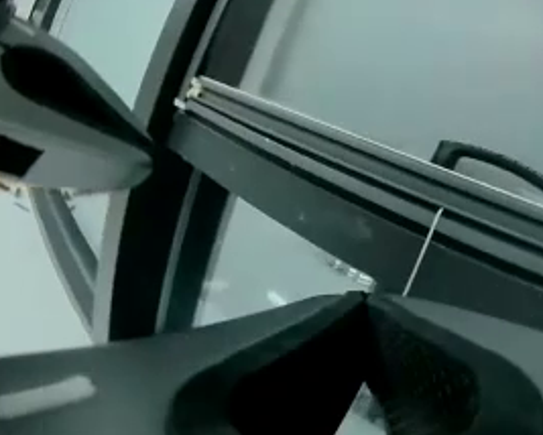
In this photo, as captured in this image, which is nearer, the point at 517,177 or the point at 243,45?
the point at 517,177

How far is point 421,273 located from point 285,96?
1.468 ft

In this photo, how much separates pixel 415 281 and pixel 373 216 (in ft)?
0.348

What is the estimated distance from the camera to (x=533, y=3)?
11.01 inches

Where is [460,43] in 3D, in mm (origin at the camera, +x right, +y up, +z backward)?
(295, 275, -374)

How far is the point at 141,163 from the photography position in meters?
0.157

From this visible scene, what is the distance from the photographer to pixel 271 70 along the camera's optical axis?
643mm

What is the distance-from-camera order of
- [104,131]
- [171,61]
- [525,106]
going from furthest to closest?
1. [171,61]
2. [525,106]
3. [104,131]

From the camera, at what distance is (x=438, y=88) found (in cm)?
41.2

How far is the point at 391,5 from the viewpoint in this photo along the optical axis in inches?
17.36

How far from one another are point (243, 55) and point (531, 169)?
0.653m

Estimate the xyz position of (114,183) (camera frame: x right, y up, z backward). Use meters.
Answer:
(-0.078, 0.014, -0.154)

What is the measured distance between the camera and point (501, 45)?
33.1cm

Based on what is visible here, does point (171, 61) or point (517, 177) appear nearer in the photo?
point (517, 177)

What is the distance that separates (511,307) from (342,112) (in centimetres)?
42.3

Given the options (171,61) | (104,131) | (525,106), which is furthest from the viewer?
(171,61)

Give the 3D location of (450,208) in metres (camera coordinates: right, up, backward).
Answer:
(0.216, 0.003, -0.337)

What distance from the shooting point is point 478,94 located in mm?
370

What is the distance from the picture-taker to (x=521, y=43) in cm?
30.9

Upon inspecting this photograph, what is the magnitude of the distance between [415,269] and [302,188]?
0.216 meters

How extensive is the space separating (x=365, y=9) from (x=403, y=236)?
1.426 ft

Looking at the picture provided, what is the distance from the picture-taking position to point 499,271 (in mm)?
305

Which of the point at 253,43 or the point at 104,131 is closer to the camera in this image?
the point at 104,131
